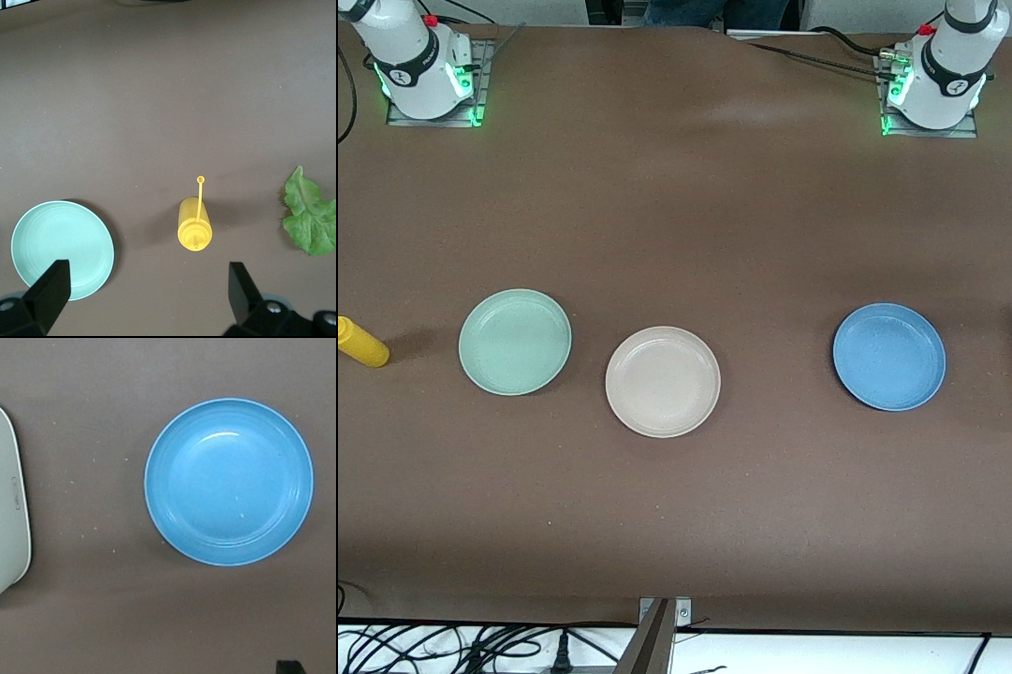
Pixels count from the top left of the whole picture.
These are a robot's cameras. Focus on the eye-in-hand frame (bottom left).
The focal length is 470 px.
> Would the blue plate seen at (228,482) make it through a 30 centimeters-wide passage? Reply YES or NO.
YES
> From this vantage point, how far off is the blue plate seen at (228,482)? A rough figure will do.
I'd say 57 centimeters.
